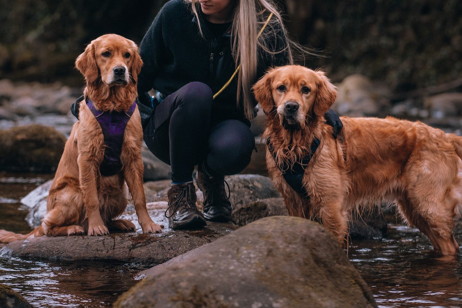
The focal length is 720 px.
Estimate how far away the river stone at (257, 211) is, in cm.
485.5
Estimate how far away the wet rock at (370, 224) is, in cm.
497.7
